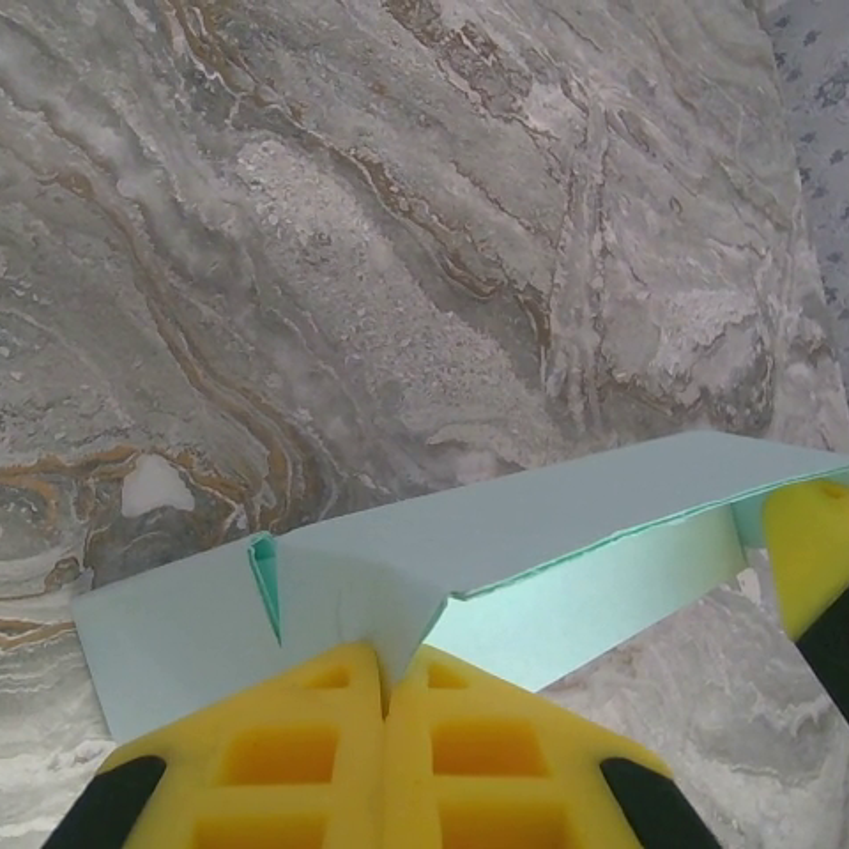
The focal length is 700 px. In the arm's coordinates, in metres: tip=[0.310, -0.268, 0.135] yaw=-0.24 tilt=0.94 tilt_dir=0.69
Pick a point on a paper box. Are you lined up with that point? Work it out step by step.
Paper box: at (504, 550)
Spot straight below the gripper: (135, 653)
Gap right in the image ≈ 0.014 m
Gap up in the image ≈ 0.018 m
Image right, in the arm's axes = (cos(yaw), sin(yaw)) = (cos(-0.24), sin(-0.24)) = (0.971, -0.238)
Image up, in the arm's axes = (-sin(yaw), cos(yaw)) = (0.238, 0.971)
Move = gap right × image right + gap up × image up = 0.014 × (0.971, -0.238) + 0.018 × (0.238, 0.971) = (0.018, 0.014) m
New position = tip + move = (0.310, -0.268) + (0.018, 0.014) = (0.328, -0.254) m
Distance to move = √(0.018² + 0.014²) = 0.023 m
Lined up (within 0.02 m)? 0.023 ≥ 0.02, so no
